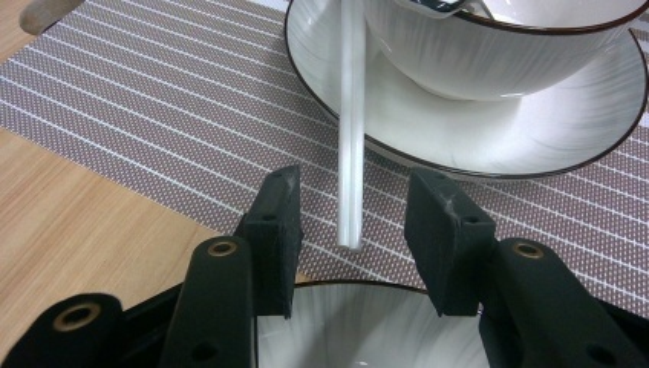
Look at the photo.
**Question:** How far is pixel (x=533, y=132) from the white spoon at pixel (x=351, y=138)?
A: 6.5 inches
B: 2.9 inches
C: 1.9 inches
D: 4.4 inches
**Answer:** D

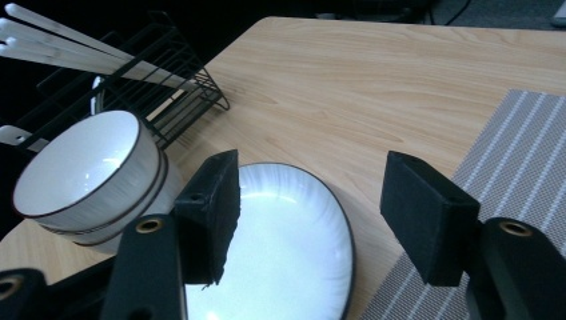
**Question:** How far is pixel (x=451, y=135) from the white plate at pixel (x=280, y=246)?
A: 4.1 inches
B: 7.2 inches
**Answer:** B

